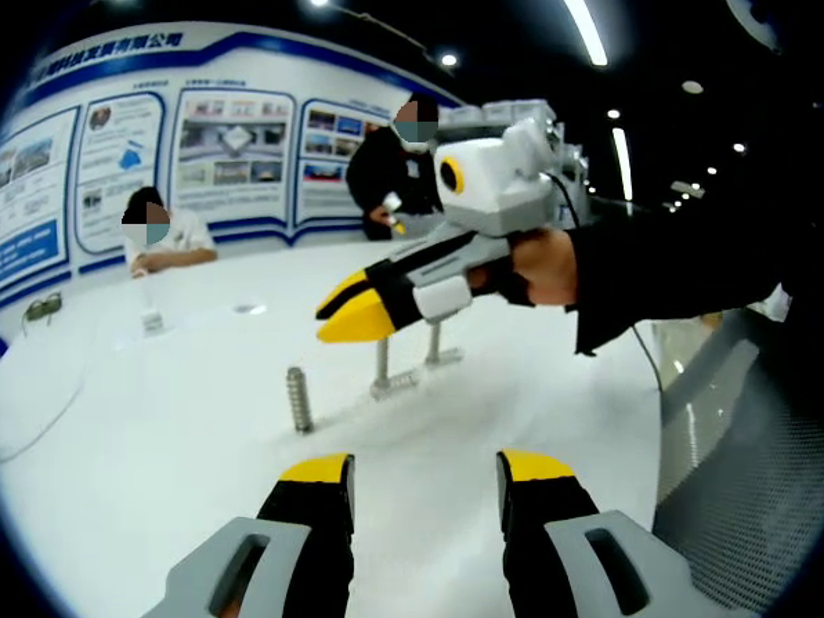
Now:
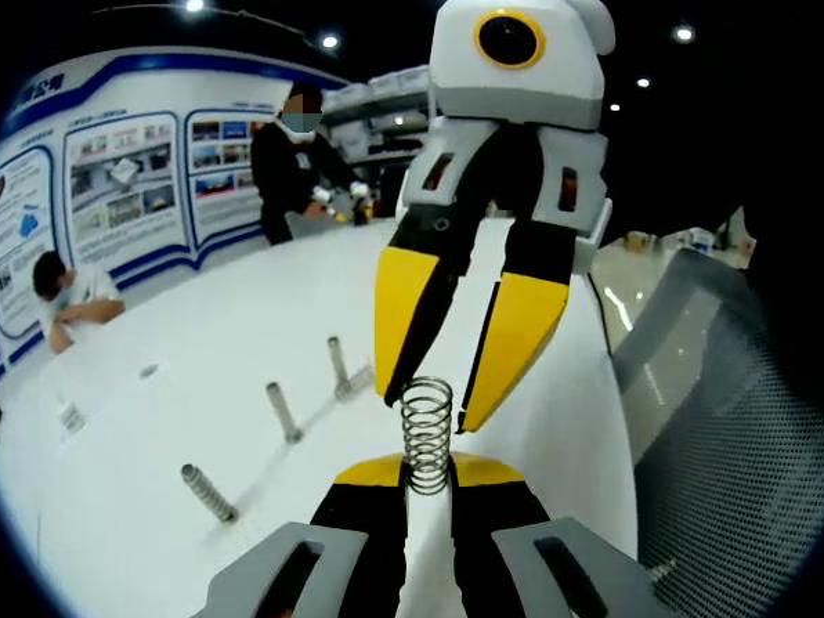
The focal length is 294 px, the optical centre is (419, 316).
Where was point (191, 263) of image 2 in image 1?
[286, 238]
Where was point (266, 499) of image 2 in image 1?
[344, 423]
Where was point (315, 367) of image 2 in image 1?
[409, 340]
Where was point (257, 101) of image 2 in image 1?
[375, 104]
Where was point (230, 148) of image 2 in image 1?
[343, 142]
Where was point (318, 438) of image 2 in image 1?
[403, 390]
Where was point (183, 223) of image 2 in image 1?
[285, 199]
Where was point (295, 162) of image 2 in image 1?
[404, 169]
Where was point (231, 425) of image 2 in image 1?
[324, 364]
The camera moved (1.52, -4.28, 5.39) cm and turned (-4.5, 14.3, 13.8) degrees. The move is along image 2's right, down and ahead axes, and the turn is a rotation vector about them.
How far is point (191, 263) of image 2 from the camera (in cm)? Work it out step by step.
Match in image 1: (286, 238)
Lens distortion: too large to triangulate
Depth by eye ≈ 166.6 cm
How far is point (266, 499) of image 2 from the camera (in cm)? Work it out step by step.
Match in image 1: (344, 423)
Lens distortion: too large to triangulate
Depth by eye ≈ 16.3 cm
